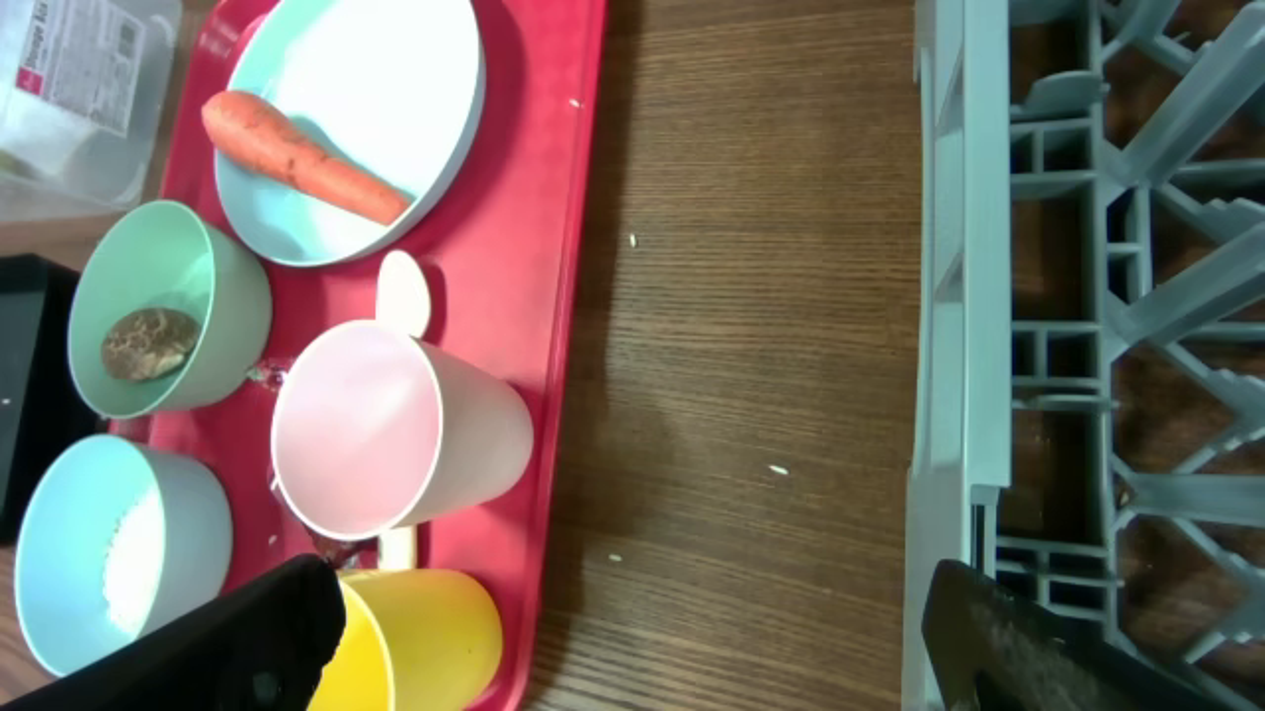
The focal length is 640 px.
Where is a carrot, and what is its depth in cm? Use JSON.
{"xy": [257, 137], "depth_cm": 34.2}
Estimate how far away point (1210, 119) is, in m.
0.167
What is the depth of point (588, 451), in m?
0.281
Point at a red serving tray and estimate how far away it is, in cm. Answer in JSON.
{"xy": [495, 243], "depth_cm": 31.5}
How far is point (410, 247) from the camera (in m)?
0.334
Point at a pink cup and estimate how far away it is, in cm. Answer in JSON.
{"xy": [402, 427], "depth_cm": 28.1}
